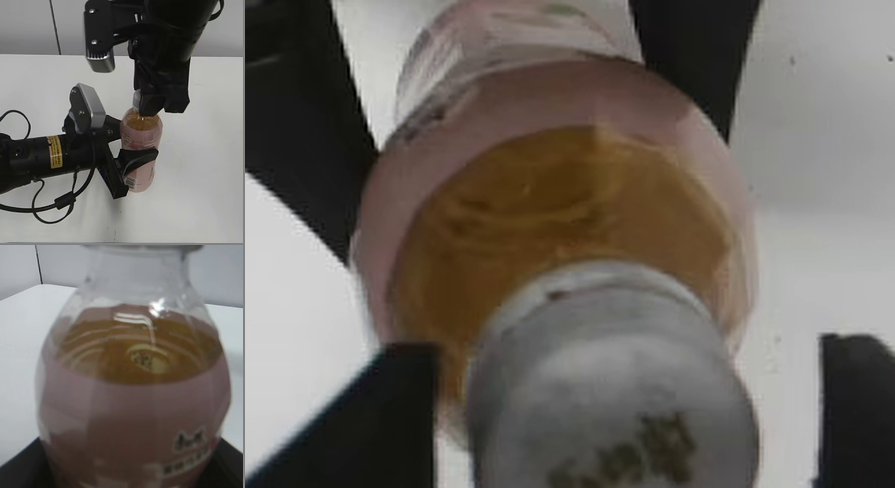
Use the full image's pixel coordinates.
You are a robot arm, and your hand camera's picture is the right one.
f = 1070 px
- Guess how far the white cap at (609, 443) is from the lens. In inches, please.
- approximately 4.1 in
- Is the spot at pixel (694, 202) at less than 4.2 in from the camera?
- no
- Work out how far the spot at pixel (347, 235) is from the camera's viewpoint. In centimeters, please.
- approximately 17.7 cm
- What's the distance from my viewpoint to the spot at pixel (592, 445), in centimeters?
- approximately 10.3 cm
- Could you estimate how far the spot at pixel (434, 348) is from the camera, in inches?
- approximately 4.6 in
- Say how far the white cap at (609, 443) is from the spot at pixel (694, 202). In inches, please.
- approximately 2.0 in
